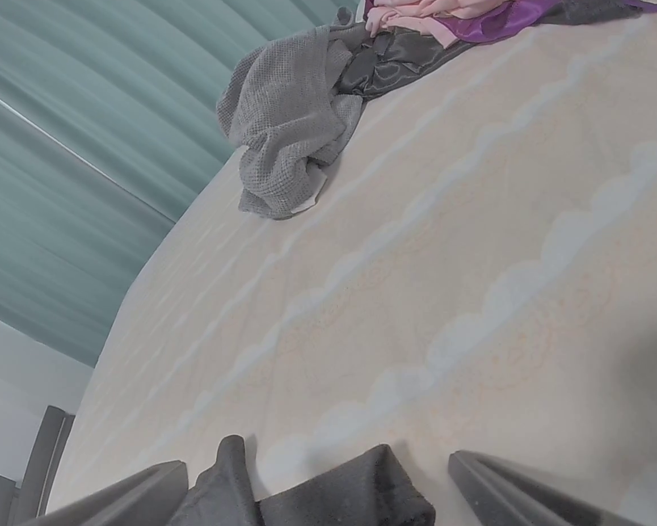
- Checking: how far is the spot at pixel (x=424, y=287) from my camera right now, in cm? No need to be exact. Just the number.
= 12
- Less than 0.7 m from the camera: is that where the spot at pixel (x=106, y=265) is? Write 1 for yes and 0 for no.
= 0
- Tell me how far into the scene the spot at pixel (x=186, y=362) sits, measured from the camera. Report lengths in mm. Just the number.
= 244
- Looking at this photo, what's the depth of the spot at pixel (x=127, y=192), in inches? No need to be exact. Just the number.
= 56
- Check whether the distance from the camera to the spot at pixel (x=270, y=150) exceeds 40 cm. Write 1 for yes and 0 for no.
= 0
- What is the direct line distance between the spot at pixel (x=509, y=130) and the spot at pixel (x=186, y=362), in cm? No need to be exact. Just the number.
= 30
